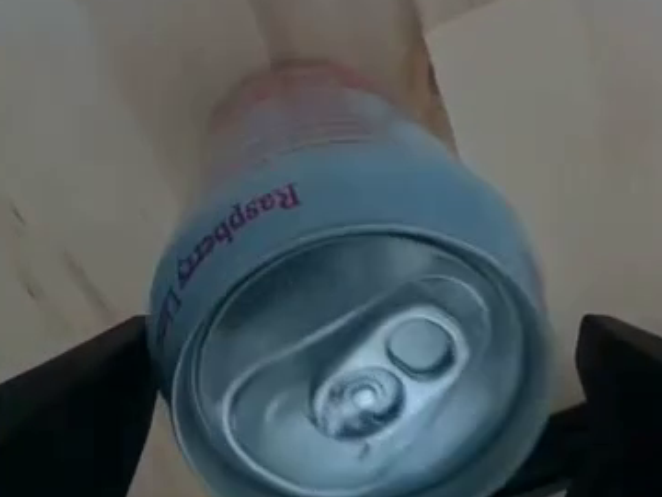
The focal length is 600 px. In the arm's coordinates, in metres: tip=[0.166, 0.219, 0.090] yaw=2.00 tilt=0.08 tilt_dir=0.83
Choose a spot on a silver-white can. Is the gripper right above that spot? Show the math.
Silver-white can: pixel (344, 341)
Spot straight below the gripper: (364, 336)
Error right in the picture: about -0.006 m
Error up in the picture: about 0.013 m
Picture right, in the arm's axes = (cos(yaw), sin(yaw)) = (cos(2.00), sin(2.00)) = (-0.416, 0.909)
Picture up, in the arm's axes = (-sin(yaw), cos(yaw)) = (-0.909, -0.416)
Move = error right * picture right + error up * picture up = -0.006 * (-0.416, 0.909) + 0.013 * (-0.909, -0.416) = (-0.009, -0.011) m
Target = tip + move = (0.166, 0.219) + (-0.009, -0.011) = (0.157, 0.208) m
Distance to move = sqrt((-0.009)^2 + (-0.011)^2) = 0.014 m
Lined up (within 0.02 m)? 0.014 < 0.02, so yes
